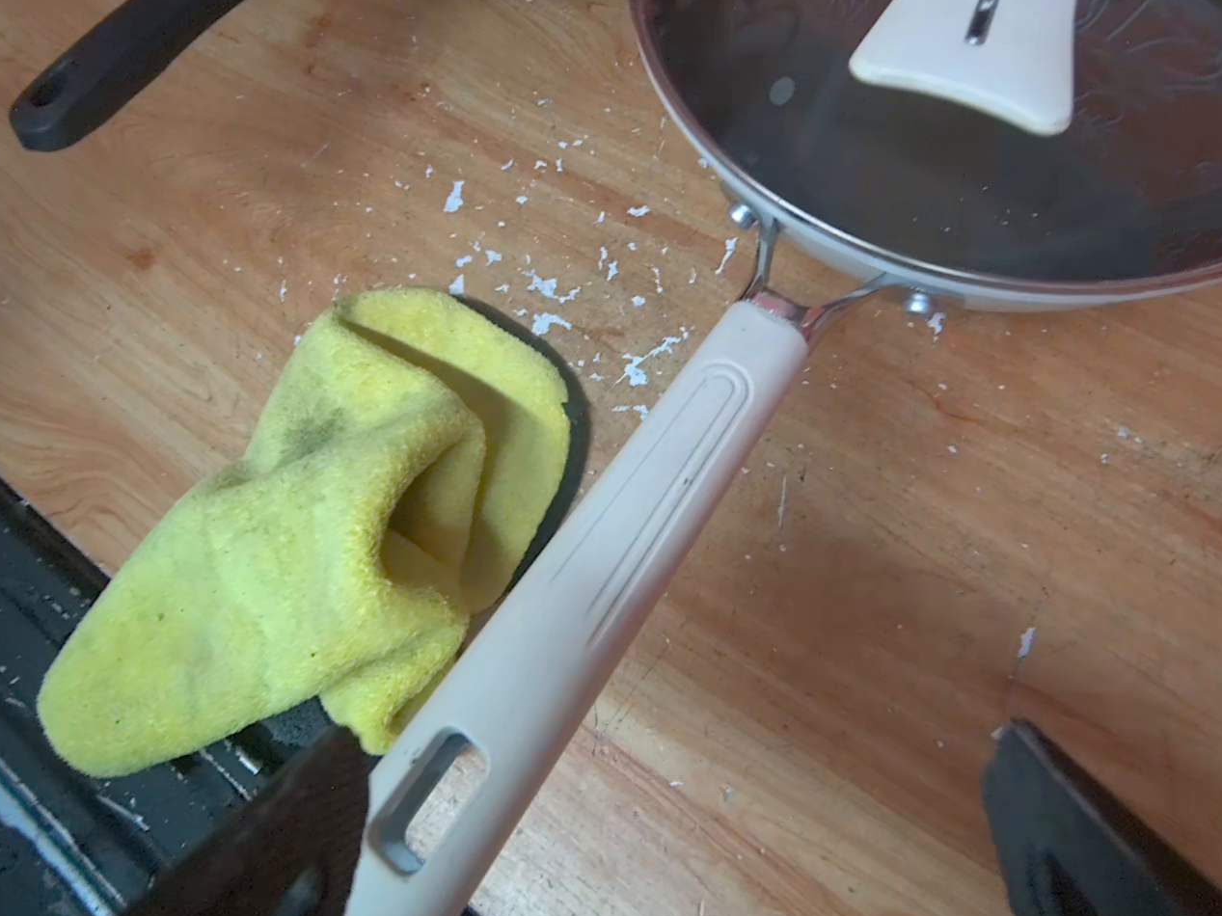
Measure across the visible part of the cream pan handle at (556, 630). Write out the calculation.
Actual size ≈ 3.0 cm
Edge pixels: (506, 598), (614, 667)
Size in pixels = sqrt((614 - 506)^2 + (667 - 598)^2) = 128 px
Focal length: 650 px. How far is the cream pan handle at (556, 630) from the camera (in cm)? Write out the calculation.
Distance = focal length * actual size / size in pixels = 650 * 3.0 / 128 = 15.2 cm
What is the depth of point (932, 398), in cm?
29.0
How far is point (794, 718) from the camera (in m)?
0.247
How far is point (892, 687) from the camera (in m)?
0.249
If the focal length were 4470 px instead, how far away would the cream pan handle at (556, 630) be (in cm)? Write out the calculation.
Distance = focal length * actual size / size in pixels = 4470 * 3.0 / 128 = 104.8 cm
